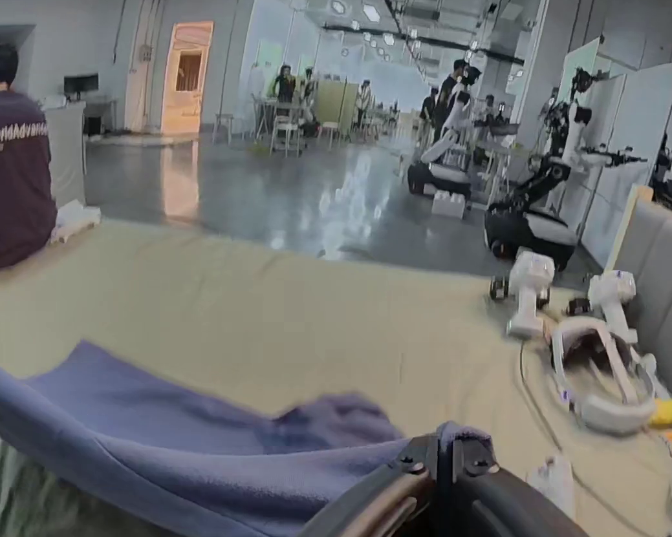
Does the gap between the lens and point 229,104 exceed 4 m?
Yep.
Does the gap between the lens and point 204,395 exceed 1 m?
Nope.
Does the gap between the lens and point 425,185 exceed 2 m?
Yep.
Does the gap between the lens and point 490,315 exceed 1 m?
Nope.
Does the gap between the lens and point 532,4 exceed 7.7 m?
Nope.
Does the gap between the lens and point 307,216 exceed 7.5 m?
Nope.
